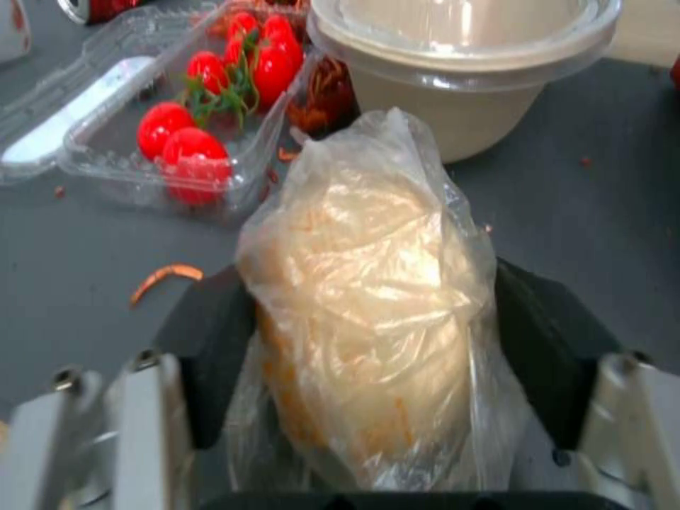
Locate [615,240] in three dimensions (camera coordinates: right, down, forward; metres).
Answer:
(0.145, -0.007, 0.180)

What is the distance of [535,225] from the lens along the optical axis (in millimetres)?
186

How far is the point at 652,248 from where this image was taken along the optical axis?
17.7cm

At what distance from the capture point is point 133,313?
5.83 inches

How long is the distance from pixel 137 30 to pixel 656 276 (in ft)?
1.342

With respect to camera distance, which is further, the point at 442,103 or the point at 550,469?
the point at 442,103

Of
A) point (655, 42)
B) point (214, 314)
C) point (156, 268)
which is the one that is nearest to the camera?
point (214, 314)

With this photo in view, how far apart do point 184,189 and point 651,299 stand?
0.233 m

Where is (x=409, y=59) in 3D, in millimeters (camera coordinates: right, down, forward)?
(30, -67, 155)

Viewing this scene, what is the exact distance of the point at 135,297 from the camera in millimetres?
152

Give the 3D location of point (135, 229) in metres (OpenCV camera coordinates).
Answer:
(-0.108, -0.011, 0.178)

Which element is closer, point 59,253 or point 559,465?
point 559,465

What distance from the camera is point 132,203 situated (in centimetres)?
19.0

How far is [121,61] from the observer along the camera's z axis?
280 millimetres

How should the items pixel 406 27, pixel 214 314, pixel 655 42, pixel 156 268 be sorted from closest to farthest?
pixel 214 314, pixel 156 268, pixel 406 27, pixel 655 42

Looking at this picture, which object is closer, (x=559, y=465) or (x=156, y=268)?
(x=559, y=465)

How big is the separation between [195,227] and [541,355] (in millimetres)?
161

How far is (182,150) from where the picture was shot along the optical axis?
176 millimetres

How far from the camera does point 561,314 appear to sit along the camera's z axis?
3.85 inches

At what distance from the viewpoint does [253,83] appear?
0.777 feet

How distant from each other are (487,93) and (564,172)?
0.280 ft
